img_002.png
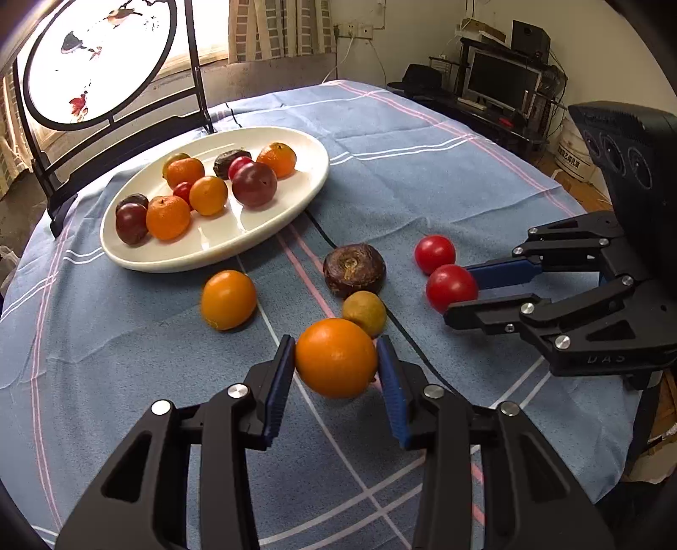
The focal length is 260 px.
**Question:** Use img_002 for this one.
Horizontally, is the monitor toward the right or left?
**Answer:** right

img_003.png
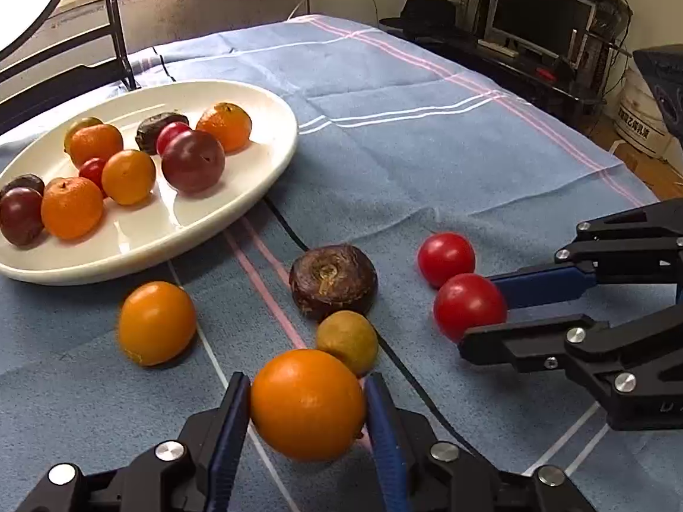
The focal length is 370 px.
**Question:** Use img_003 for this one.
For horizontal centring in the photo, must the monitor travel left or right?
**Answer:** left

